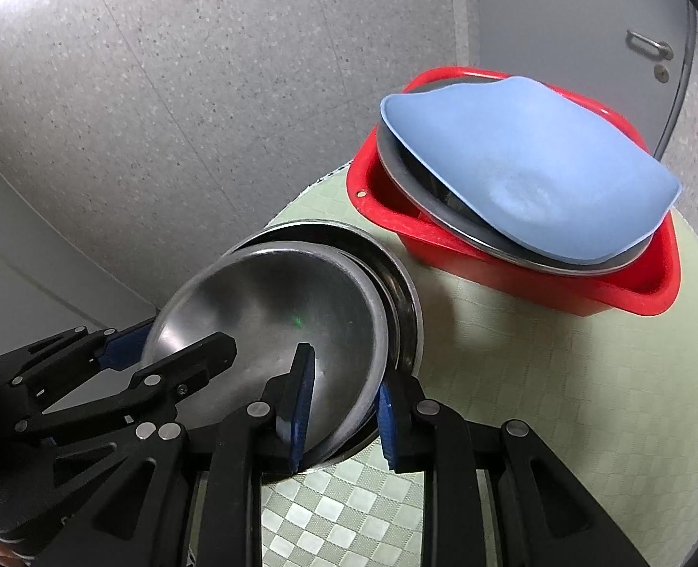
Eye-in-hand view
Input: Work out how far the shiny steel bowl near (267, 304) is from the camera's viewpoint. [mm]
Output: The shiny steel bowl near (267, 304) sits 173mm from the camera.
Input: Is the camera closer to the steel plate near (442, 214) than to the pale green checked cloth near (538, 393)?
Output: yes
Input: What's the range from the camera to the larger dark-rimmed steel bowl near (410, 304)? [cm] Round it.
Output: From the lens, the larger dark-rimmed steel bowl near (410, 304) is about 16cm away.
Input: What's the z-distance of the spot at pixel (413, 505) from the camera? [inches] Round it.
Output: The distance between the lens and the spot at pixel (413, 505) is 6in.
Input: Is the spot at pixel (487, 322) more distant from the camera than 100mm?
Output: yes
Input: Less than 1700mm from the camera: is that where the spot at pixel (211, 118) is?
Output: yes
